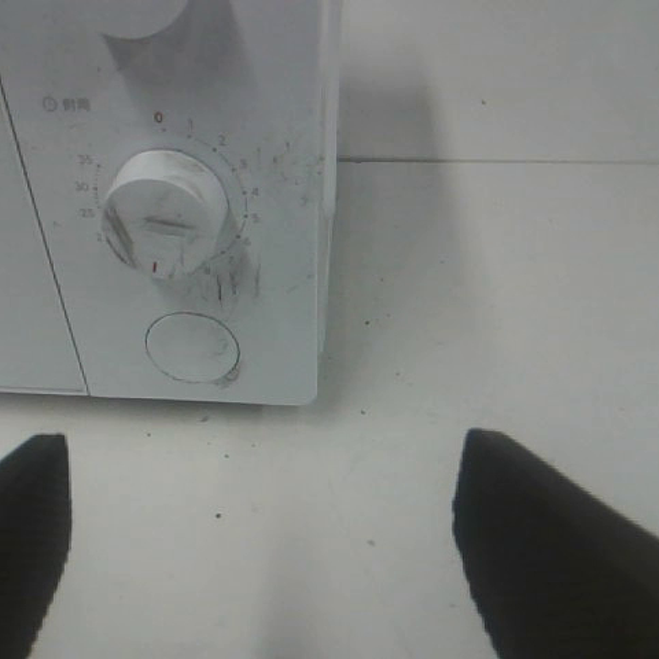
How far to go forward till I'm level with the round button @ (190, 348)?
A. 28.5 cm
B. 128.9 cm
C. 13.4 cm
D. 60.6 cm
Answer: C
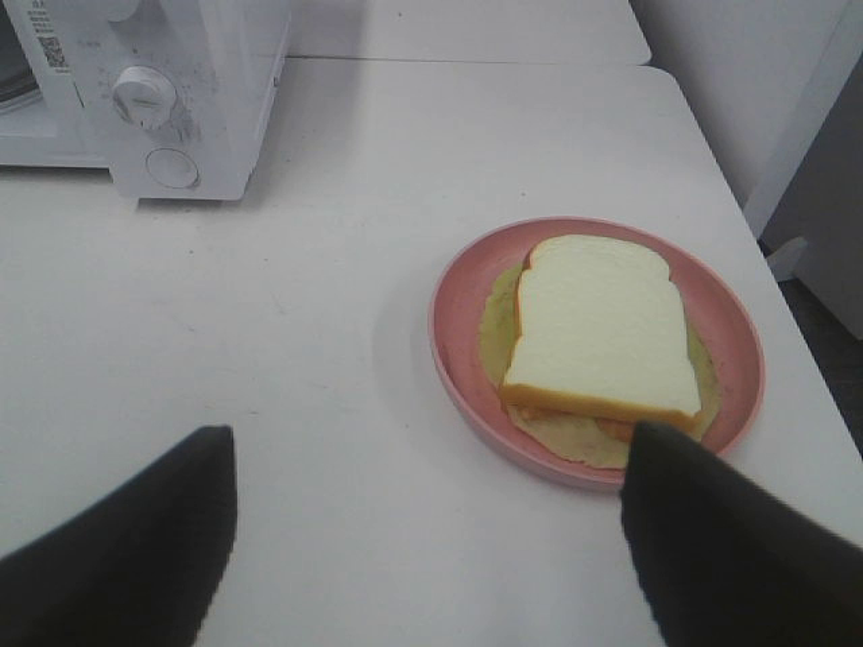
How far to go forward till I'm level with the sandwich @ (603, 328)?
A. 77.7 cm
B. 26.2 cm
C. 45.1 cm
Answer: B
